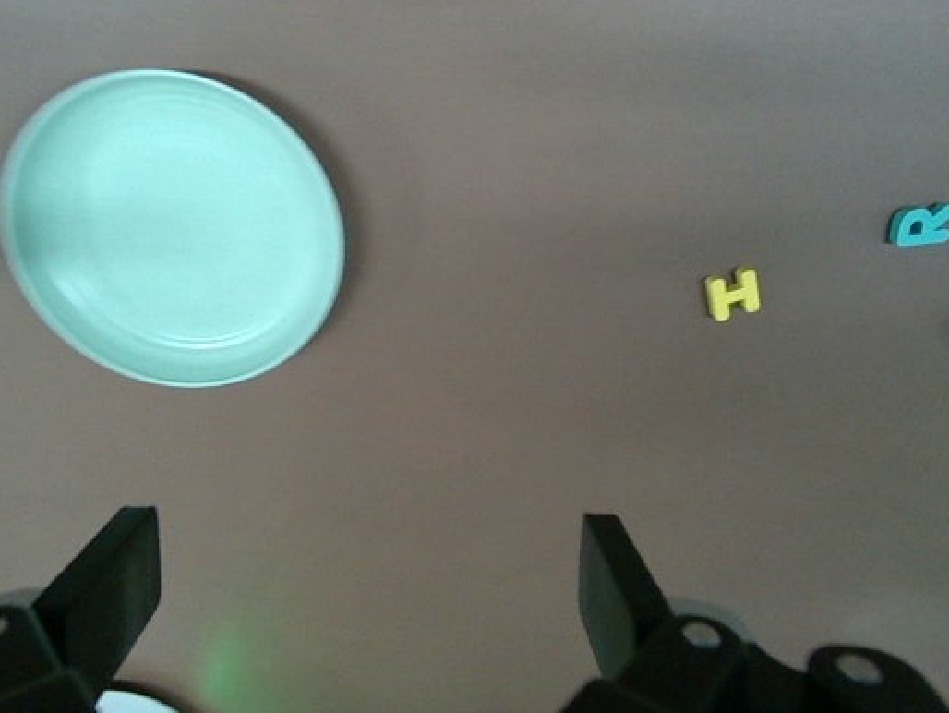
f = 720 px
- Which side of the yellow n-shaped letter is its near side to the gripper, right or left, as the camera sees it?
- Left.
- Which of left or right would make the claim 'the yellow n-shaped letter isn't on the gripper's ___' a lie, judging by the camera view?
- Right.
